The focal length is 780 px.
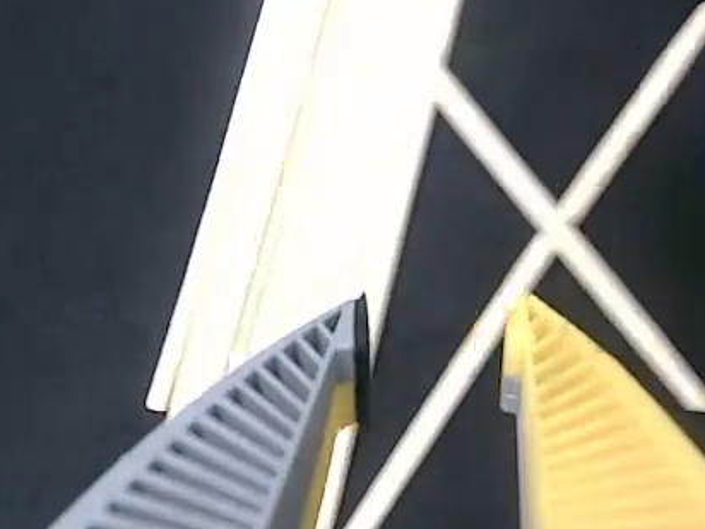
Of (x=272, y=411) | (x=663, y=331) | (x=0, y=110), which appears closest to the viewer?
(x=272, y=411)

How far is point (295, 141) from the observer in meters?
0.23

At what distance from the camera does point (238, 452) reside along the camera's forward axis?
0.325ft

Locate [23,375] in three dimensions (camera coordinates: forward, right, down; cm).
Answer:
(24.9, -10.0, 3.3)

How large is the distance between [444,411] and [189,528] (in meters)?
0.14

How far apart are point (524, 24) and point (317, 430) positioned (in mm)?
151

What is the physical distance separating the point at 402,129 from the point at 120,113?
0.09 metres

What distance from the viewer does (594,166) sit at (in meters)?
0.21

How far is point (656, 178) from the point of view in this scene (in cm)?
20.7

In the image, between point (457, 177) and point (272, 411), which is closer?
point (272, 411)

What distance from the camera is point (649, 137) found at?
0.682 ft

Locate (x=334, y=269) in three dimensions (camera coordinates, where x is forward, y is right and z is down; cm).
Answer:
(22.6, -0.5, 0.1)

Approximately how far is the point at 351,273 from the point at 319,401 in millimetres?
114

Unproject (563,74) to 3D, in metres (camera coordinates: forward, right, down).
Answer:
(0.214, 0.060, -0.054)

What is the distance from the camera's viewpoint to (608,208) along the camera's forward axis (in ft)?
0.69

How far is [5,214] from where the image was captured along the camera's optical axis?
0.25 metres

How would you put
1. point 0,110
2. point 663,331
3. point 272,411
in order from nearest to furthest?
point 272,411 → point 663,331 → point 0,110

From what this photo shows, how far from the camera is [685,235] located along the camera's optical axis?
0.673 feet

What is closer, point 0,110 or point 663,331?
point 663,331

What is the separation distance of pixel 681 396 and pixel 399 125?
0.11 m

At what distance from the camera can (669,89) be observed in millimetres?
207

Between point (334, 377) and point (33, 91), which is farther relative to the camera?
point (33, 91)

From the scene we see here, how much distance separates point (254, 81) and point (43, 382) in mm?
112
